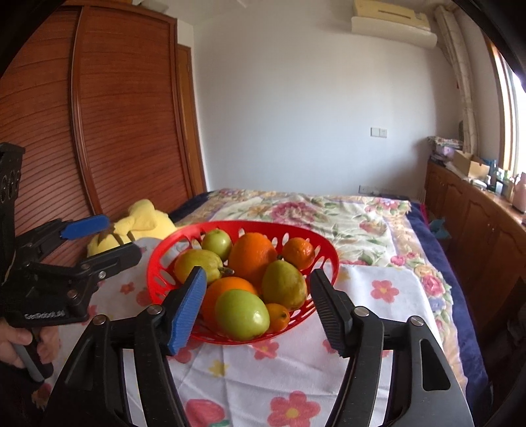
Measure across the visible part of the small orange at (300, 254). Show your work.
True span ≈ 4.6 cm
Edge pixels: (285, 243), (312, 262)
Apparent span = √((312 - 285)² + (262 - 243)²) = 33 px
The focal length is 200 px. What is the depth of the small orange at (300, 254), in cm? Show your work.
Distance = focal length · true span / apparent span = 200 · 4.6 / 33 = 27.9 cm
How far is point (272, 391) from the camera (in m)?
0.165
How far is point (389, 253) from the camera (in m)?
0.738
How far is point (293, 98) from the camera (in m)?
1.684
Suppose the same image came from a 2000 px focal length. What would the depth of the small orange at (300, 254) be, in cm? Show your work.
Distance = focal length · true span / apparent span = 2000 · 4.6 / 33 = 278.8 cm
